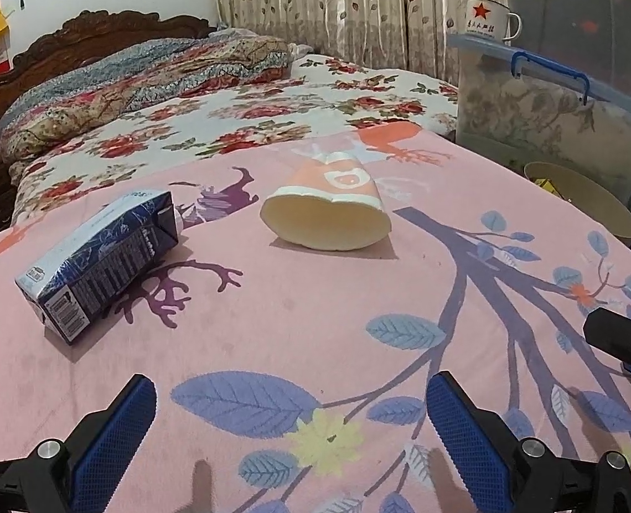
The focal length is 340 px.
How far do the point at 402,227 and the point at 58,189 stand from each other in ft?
2.302

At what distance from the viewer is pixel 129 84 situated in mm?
1221

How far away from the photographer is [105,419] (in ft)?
0.245

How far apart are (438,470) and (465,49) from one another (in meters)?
0.683

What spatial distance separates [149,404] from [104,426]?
0.098 feet

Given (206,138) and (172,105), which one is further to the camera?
(172,105)

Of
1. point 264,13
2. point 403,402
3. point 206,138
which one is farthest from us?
point 264,13

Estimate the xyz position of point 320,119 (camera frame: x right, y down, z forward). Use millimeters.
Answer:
(16, -339, 795)

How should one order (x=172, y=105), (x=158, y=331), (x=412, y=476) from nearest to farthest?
(x=412, y=476), (x=158, y=331), (x=172, y=105)

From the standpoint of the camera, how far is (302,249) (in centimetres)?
25.3

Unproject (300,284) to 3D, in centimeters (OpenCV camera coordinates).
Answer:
(-1.0, 1.8, 22.2)

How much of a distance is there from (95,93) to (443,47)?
1.527 meters

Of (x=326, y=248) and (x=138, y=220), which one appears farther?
(x=326, y=248)

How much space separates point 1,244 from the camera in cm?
29.5

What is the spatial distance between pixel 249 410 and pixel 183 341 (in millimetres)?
61

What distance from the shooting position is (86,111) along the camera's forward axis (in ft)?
3.266

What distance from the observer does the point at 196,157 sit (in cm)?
62.2

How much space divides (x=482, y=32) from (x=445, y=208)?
47.3cm

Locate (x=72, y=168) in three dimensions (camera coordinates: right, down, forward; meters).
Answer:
(-0.613, -0.242, 0.690)

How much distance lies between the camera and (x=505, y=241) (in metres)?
0.269

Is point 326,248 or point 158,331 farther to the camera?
point 326,248

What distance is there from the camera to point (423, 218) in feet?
0.962

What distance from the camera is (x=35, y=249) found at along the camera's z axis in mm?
273
